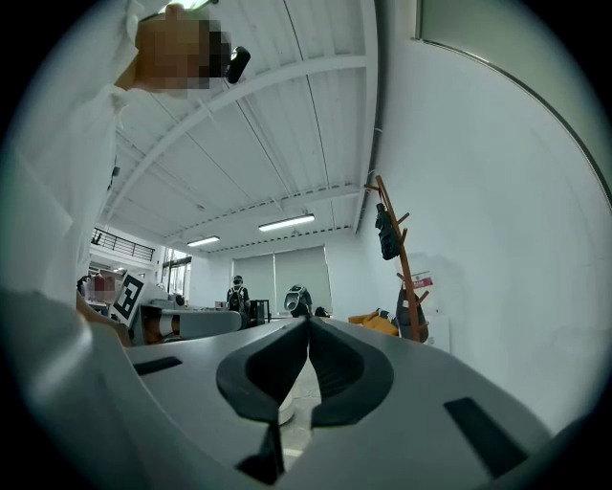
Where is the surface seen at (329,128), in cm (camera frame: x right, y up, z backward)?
(26.8, 144.3, -149.0)

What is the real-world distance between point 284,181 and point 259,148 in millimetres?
736

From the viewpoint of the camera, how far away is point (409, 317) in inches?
21.44

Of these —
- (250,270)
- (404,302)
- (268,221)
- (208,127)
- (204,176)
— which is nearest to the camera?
(404,302)

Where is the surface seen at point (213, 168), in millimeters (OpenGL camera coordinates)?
(-1436, 1172, -1830)

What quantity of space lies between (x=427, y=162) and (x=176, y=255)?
8.589 metres

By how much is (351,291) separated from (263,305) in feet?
8.538

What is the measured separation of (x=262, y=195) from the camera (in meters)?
2.633

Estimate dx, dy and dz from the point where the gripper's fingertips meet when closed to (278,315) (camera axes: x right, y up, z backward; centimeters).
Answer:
(-92.4, -219.0, -423.1)

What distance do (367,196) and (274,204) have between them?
1.856 metres

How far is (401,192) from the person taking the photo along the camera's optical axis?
132.5cm

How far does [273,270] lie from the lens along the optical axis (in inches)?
186.29

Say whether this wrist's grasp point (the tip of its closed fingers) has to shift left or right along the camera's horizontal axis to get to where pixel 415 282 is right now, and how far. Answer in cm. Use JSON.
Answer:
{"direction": "right", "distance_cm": 78.3}

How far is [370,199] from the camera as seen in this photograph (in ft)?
8.224

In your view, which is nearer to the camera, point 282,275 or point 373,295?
point 373,295

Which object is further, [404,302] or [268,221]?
[268,221]

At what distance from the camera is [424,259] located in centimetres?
91.6

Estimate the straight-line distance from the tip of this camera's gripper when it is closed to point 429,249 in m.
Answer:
1.342

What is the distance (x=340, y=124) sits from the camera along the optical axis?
143.7cm

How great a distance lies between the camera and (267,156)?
1813 millimetres

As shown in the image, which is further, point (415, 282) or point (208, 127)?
point (208, 127)

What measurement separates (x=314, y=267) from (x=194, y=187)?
3.688 metres

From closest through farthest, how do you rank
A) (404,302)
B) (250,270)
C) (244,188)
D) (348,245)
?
(404,302), (244,188), (348,245), (250,270)

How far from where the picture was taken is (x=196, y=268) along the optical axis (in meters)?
5.217

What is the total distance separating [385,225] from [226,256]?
5.649m

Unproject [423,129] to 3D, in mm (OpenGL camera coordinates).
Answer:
(828, 833, -700)

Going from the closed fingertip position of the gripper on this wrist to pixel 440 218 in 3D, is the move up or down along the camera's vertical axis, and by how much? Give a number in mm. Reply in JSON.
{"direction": "up", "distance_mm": 244}
